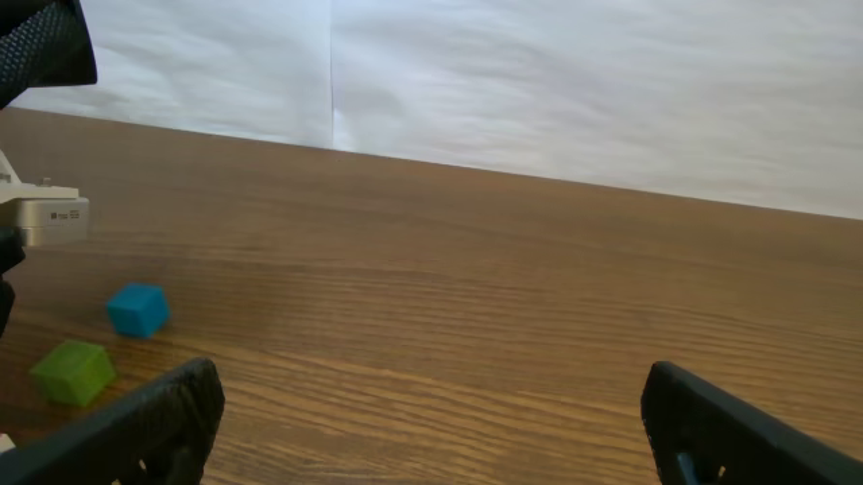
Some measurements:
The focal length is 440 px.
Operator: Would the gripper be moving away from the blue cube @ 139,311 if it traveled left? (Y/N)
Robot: N.
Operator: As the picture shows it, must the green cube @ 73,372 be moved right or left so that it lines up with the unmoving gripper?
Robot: Right.
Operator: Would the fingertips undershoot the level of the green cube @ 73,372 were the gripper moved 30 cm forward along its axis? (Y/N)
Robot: N.
